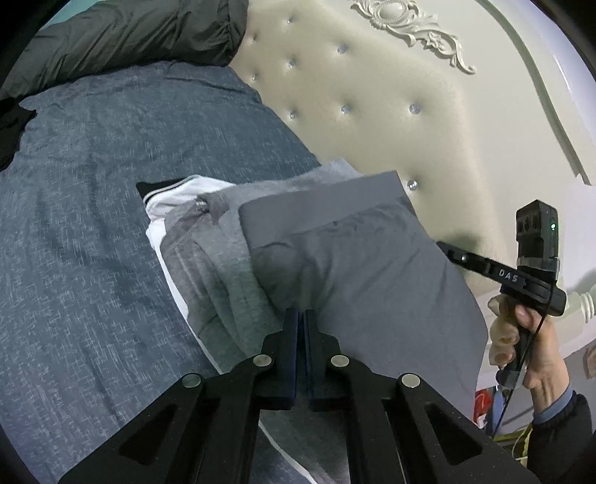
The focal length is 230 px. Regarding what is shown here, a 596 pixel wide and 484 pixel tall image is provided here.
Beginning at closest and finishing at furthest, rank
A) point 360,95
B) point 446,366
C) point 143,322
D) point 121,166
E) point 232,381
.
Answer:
point 232,381, point 446,366, point 143,322, point 121,166, point 360,95

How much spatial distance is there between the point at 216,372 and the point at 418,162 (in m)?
0.41

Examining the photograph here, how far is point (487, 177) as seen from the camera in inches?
9.99

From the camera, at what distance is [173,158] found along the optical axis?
12.31 inches

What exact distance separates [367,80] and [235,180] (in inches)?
11.73

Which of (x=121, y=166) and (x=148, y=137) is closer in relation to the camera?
(x=121, y=166)

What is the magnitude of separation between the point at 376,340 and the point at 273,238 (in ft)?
0.30

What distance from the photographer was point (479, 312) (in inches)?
7.03

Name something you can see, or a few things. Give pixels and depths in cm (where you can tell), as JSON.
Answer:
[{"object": "blue-grey bedsheet", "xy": [75, 223]}, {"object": "folded dark grey garment", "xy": [354, 268], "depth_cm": 15.0}, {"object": "rolled dark grey duvet", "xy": [130, 37]}, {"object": "cream tufted headboard", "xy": [373, 112], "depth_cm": 33.3}, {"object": "lighter grey garment", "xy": [224, 261], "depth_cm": 16.0}]

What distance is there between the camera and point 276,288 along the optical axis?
0.14 m

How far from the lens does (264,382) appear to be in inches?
2.62

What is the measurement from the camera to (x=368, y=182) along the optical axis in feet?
0.66

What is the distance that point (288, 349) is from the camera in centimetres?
8.2

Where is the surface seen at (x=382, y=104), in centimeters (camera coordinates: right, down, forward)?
(14.3, -25.9, 31.5)

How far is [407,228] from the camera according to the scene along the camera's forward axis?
186 millimetres

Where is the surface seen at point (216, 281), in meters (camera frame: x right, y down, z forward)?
(-0.064, 0.021, 0.169)

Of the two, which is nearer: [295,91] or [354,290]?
[354,290]

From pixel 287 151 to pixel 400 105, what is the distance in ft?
0.76
